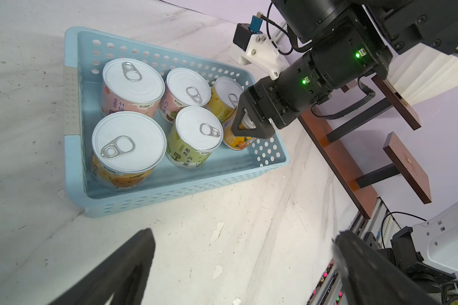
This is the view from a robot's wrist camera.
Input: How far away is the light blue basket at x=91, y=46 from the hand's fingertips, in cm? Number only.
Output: 29.8
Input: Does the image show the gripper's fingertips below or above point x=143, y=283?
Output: above
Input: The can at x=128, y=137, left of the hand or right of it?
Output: left
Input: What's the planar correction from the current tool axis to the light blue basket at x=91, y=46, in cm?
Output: 20.3 left and 7.2 up
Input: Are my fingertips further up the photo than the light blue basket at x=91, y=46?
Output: no
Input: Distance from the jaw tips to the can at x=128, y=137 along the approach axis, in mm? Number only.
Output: 133
